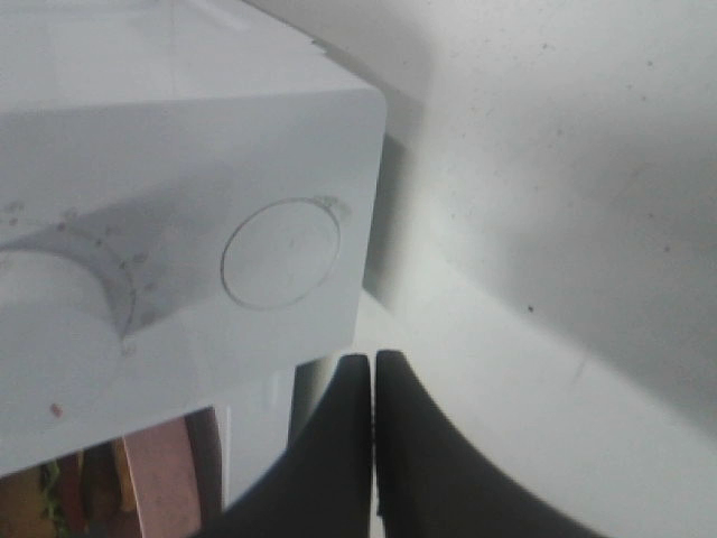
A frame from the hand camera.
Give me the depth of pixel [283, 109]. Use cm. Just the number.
12.8
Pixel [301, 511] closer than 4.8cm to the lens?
no
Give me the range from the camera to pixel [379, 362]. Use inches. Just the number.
4.5
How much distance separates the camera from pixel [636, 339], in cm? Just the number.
11.4
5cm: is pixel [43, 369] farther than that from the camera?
yes
